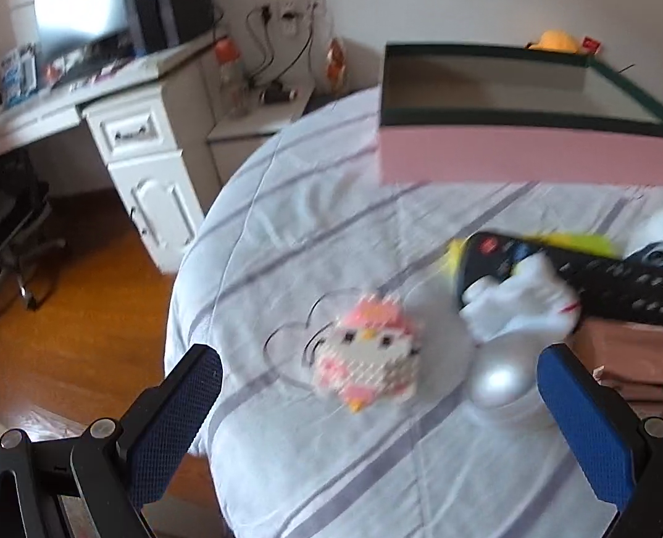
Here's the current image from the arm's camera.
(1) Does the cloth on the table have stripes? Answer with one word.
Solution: Yes
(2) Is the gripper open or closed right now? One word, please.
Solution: Open
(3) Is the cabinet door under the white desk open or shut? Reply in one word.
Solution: Shut
(4) Measure the brown case at (642, 362) to the point at (413, 421), straight line.
Solution: I get 97 mm.
